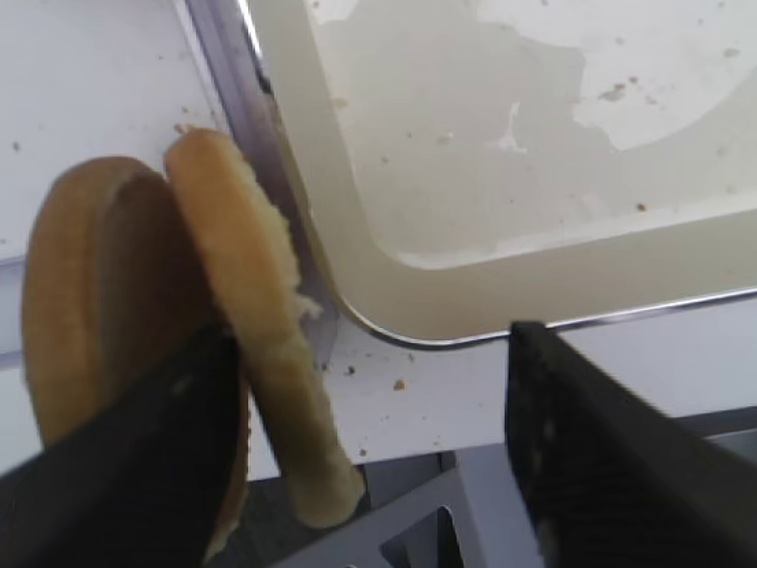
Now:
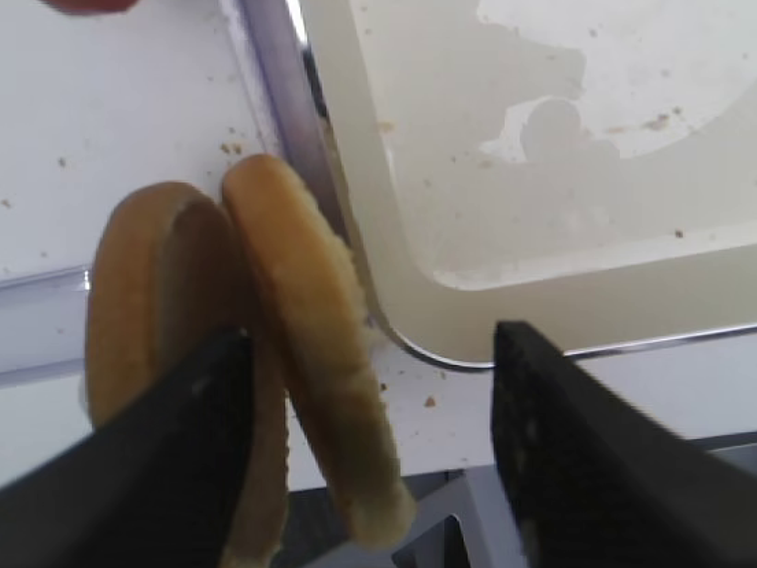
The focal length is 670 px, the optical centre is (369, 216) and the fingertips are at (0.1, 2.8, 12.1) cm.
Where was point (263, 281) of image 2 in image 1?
[198, 253]
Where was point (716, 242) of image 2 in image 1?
[684, 215]
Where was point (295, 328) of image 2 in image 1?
[224, 298]
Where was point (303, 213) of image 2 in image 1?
[237, 183]
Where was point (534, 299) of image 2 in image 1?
[504, 276]
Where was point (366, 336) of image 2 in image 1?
[296, 304]
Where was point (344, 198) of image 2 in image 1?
[292, 173]
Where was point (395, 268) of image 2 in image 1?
[354, 247]
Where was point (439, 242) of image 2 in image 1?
[400, 220]
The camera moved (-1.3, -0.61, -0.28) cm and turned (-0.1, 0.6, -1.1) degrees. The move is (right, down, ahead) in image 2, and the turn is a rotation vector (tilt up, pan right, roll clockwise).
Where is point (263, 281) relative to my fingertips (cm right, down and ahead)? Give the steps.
Match in image 1: (198, 253)
Lens distortion: small
With the camera's turn undone = (198, 253) rotated by (0.1, -0.6, 1.1) degrees = (190, 249)
Parallax in x = 190 - 263 = -73 px
Pixels from centre = 190 - 369 = -179 px
Depth = (focal length * move right - pixels from centre * move ahead) / parallax = (670 * (-1.3) - (-179) * (-0.28)) / (-73) = (-871 - 50.12) / (-73) = -921.12 / (-73) = 12.6 cm
Right of the camera = (x - centre x) * depth / focal length = (263 - 369) * 12.6 / 670 = -2.0 cm
Down from the camera = (y - centre y) * depth / focal length = (281 - 216) * 12.6 / 670 = 1.2 cm
From the fingertips = (right, down, depth) - fingertips = (-2.0, 1.2, 12.6) - (0.1, 2.8, 12.1) = (-2.1, -1.6, 0.5) cm
Between the fingers? maybe
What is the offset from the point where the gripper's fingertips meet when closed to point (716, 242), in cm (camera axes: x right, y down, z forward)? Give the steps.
Match in image 1: (684, 215)
Lens distortion: small
With the camera's turn undone = (684, 215) rotated by (0.1, -0.6, 1.1) degrees = (675, 220)
Parallax in x = 675 - 716 = -41 px
Pixels from centre = 675 - 369 = 306 px
Depth = (focal length * move right - pixels from centre * move ahead) / parallax = (670 * (-1.3) - 306 * (-0.28)) / (-41) = (-871 - (-85.68)) / (-41) = -785.32 / (-41) = 19.2 cm
Right of the camera = (x - centre x) * depth / focal length = (716 - 369) * 19.2 / 670 = 9.9 cm
Down from the camera = (y - centre y) * depth / focal length = (242 - 216) * 19.2 / 670 = 0.7 cm
From the fingertips = (right, down, depth) - fingertips = (9.9, 0.7, 19.2) - (0.1, 2.8, 12.1) = (9.8, -2.1, 7.1) cm
Between the fingers? no
